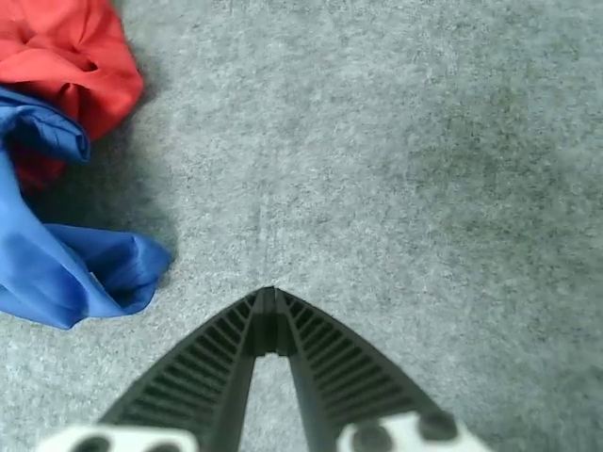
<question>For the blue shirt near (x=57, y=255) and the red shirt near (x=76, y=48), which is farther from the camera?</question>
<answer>red shirt</answer>
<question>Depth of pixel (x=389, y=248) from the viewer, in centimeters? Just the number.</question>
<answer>27.1</answer>
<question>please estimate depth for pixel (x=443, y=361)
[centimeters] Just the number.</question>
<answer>26.5</answer>
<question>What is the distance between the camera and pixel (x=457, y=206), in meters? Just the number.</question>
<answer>0.265</answer>
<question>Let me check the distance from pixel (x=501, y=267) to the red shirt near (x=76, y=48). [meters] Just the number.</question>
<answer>0.302</answer>
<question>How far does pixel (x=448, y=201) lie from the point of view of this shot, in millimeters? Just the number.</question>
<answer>265</answer>
